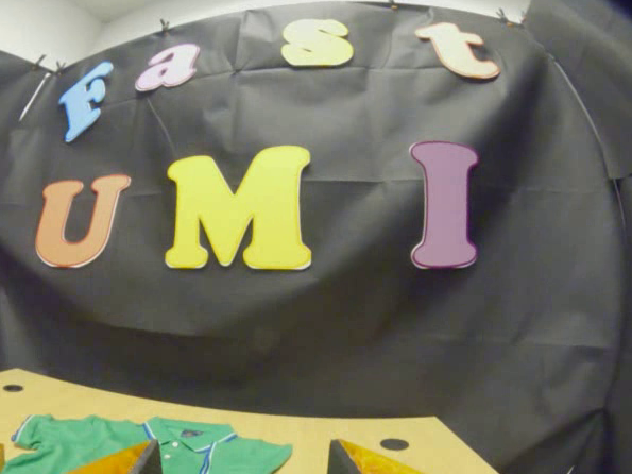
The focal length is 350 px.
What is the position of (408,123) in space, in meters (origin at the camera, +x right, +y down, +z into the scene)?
(0.222, -0.302, 0.734)

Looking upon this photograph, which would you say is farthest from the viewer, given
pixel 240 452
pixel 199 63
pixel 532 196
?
pixel 199 63

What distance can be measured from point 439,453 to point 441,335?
0.873 ft

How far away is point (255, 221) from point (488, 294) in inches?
20.47

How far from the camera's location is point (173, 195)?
29.96 inches

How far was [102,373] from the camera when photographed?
65.5cm

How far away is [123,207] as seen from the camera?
0.762m

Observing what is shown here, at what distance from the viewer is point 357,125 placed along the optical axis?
0.751 m

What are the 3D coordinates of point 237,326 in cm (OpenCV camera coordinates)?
(-16.2, 21.2, 67.1)

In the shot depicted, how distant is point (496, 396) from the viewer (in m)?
0.566

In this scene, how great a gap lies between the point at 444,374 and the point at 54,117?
58.24 inches

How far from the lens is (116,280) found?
2.324 ft

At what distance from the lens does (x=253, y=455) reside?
1.376ft

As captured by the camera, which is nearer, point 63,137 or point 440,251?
point 440,251

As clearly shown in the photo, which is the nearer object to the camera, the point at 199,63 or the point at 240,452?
the point at 240,452

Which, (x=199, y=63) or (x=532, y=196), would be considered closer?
(x=532, y=196)

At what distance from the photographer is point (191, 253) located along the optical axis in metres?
0.717

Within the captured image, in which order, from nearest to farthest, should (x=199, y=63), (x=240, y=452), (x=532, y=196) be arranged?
(x=240, y=452) → (x=532, y=196) → (x=199, y=63)

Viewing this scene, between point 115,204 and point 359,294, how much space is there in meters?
0.652

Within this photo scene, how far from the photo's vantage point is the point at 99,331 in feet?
2.214

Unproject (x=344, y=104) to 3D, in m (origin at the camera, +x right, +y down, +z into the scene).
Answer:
(0.082, -0.365, 0.770)

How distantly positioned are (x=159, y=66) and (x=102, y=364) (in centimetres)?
102.3

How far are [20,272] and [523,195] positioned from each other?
4.366 feet
